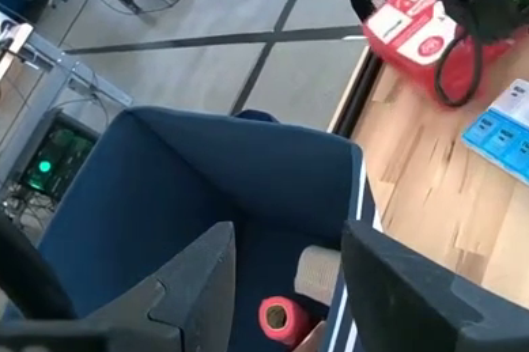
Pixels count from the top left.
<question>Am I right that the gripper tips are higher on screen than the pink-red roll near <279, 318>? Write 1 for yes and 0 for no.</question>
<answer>1</answer>
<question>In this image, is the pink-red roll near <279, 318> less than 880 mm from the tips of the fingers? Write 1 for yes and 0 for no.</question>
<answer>1</answer>
